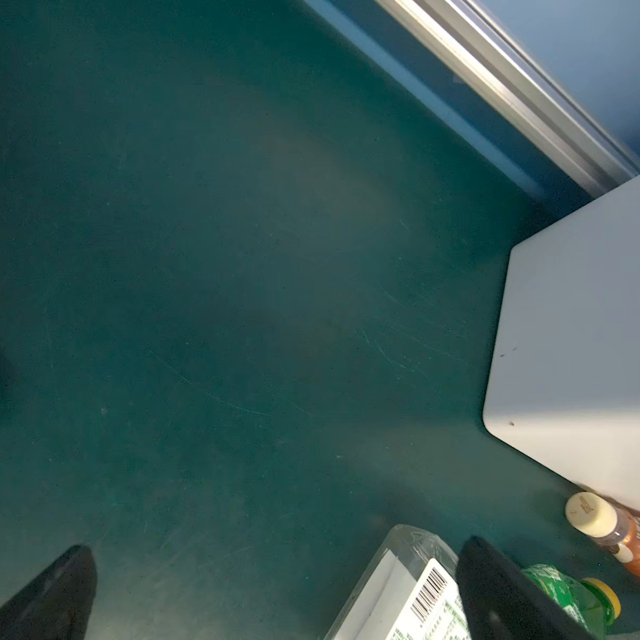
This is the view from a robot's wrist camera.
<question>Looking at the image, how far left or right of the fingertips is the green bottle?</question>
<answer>right 24.2 cm</answer>
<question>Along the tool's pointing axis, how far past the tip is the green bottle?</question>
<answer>9.9 cm</answer>
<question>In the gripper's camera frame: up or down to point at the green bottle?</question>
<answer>down</answer>
